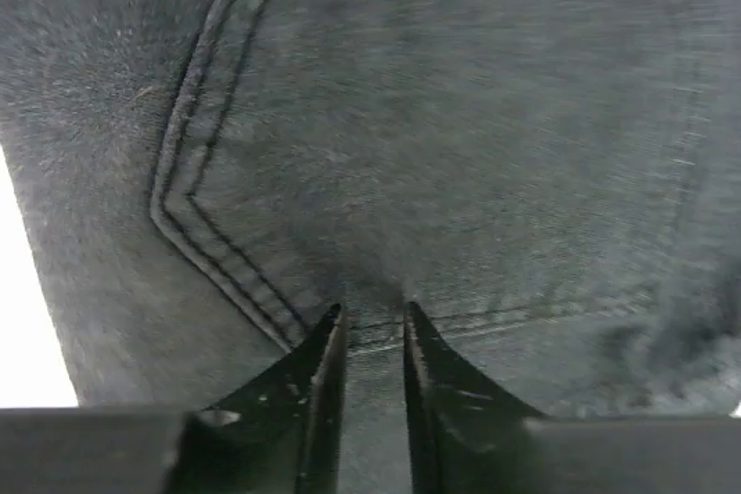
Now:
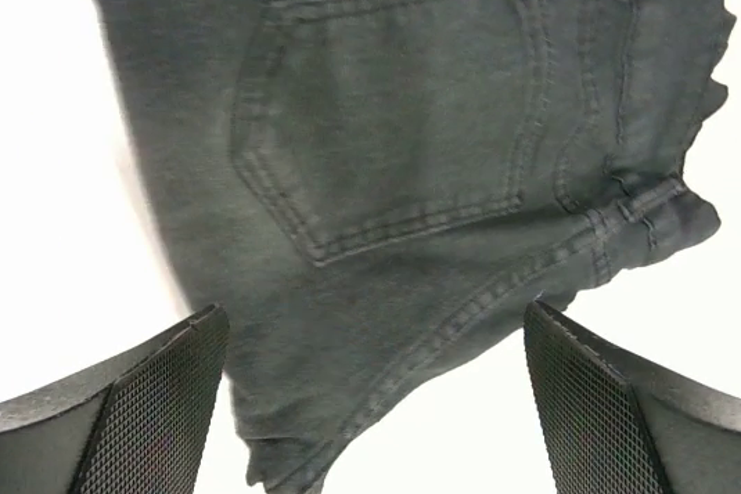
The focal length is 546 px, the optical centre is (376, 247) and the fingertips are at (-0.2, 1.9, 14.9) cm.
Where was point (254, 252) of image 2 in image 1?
[192, 354]
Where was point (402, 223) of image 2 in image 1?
[455, 318]
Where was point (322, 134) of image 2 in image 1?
[326, 168]
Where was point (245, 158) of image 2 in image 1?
[178, 206]
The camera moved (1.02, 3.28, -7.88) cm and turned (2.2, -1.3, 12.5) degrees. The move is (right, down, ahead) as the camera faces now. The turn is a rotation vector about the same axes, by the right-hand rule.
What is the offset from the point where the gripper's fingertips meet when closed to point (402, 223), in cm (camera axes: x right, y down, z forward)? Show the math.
Same point in image 1: (455, 318)
Lens distortion: small
Without the rotation = (455, 318) rotated by (-2.2, 1.3, -12.5) degrees = (484, 319)
Shift in y = 319 − 223 = 96 px
Pixels from centre = 319 − 247 = 72 px
Depth = (focal length × move down − pixels from centre × move ahead) ÷ shift = (546 × 3.28 − 72 × (-7.88)) ÷ 96 = (1790.88 − (-567.36)) ÷ 96 = 2358.24 ÷ 96 = 24.6 cm
Right of the camera = (x − centre x) × depth ÷ focal length = (402 − 376) × 24.6 ÷ 546 = 1.2 cm
Down from the camera = (y − centre y) × depth ÷ focal length = (223 − 247) × 24.6 ÷ 546 = -1.1 cm
From the fingertips = (right, down, depth) − fingertips = (1.2, -1.1, 24.6) − (-0.2, 1.9, 14.9) = (1.4, -3.0, 9.7) cm
Would the fingertips close on that exact spot? no
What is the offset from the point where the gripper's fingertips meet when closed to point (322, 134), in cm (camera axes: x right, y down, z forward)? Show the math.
Same point in image 1: (326, 168)
Lens distortion: small
Without the rotation = (326, 168) rotated by (-2.2, 1.3, -12.5) degrees = (325, 201)
Shift in y = 201 − 134 = 67 px
Pixels from centre = 201 − 247 = -46 px
Depth = (focal length × move down − pixels from centre × move ahead) ÷ shift = (546 × 3.28 − (-46) × (-7.88)) ÷ 67 = (1790.88 − 362.48) ÷ 67 = 1428.4 ÷ 67 = 21.3 cm
Right of the camera = (x − centre x) × depth ÷ focal length = (322 − 376) × 21.3 ÷ 546 = -2.1 cm
Down from the camera = (y − centre y) × depth ÷ focal length = (134 − 247) × 21.3 ÷ 546 = -4.4 cm
From the fingertips = (right, down, depth) − fingertips = (-2.1, -4.4, 21.3) − (-0.2, 1.9, 14.9) = (-1.9, -6.3, 6.4) cm
Would the fingertips close on that exact spot? no
